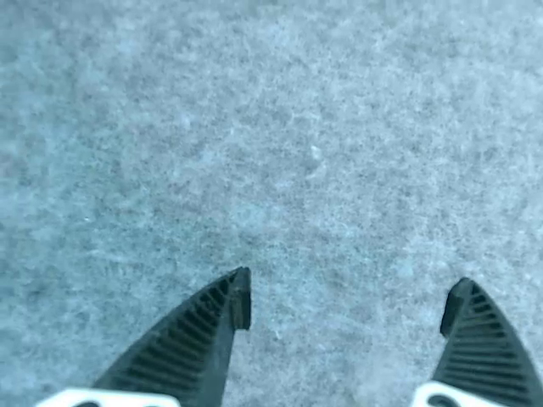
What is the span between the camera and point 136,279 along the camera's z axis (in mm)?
126

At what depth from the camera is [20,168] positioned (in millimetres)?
125

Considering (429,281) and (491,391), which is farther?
(429,281)

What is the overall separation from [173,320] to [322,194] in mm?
67

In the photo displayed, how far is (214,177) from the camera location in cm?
13.3

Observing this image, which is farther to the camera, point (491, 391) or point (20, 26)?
point (20, 26)

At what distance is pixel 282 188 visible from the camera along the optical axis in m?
0.136

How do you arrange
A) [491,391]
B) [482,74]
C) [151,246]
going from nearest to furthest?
[491,391], [151,246], [482,74]

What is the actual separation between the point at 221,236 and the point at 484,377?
3.39 inches

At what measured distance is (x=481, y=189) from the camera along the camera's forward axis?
0.480ft

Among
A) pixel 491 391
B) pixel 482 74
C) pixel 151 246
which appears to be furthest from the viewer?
pixel 482 74

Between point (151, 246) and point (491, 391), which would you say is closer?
point (491, 391)

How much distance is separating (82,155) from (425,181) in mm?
122

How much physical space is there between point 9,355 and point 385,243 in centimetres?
12.8

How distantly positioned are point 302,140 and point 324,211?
27 millimetres

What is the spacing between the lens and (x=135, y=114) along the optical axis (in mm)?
132

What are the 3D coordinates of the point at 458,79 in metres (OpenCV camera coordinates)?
(0.070, -0.049, 0.151)

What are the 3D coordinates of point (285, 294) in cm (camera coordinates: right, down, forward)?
(0.2, 3.1, 13.2)

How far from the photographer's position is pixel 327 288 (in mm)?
134

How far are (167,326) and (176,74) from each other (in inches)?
3.42

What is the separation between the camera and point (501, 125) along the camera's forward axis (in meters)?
0.151

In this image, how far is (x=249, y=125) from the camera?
13.7 cm

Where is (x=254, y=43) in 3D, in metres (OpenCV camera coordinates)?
(-0.010, -0.059, 0.141)
